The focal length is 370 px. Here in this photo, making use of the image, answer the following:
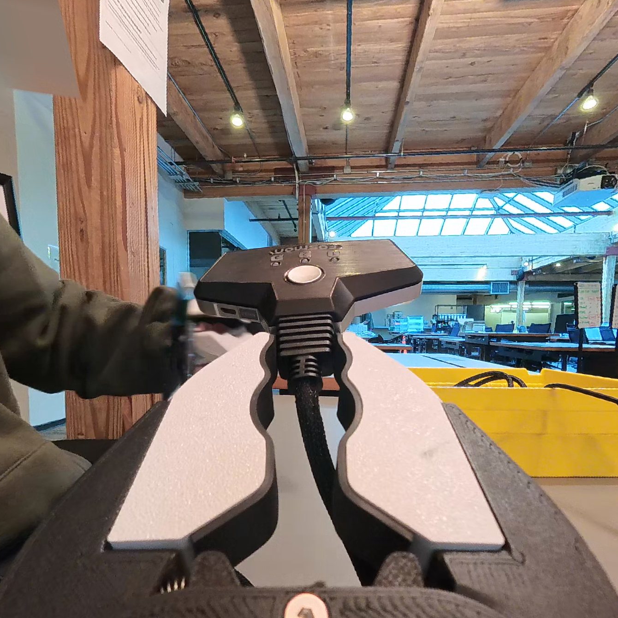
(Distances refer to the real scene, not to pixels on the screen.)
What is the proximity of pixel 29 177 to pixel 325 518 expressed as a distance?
11.842 feet

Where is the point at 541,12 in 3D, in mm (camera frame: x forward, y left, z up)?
(3378, -1872, 2320)

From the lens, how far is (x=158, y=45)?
43.54 inches

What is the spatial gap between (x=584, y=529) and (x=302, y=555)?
235mm

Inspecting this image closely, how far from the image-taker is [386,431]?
8.2cm

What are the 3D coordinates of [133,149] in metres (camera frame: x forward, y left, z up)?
(0.973, 0.428, 0.374)

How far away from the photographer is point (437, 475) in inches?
2.79

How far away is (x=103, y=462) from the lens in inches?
2.86

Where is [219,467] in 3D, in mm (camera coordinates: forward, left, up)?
(72, 18, -33)

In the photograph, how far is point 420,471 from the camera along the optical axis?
0.236ft

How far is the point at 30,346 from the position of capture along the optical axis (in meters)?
0.39

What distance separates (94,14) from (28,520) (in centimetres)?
108.5

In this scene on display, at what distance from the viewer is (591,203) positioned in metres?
5.26

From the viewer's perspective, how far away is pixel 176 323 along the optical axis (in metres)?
0.35

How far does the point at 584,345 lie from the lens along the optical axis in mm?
3063
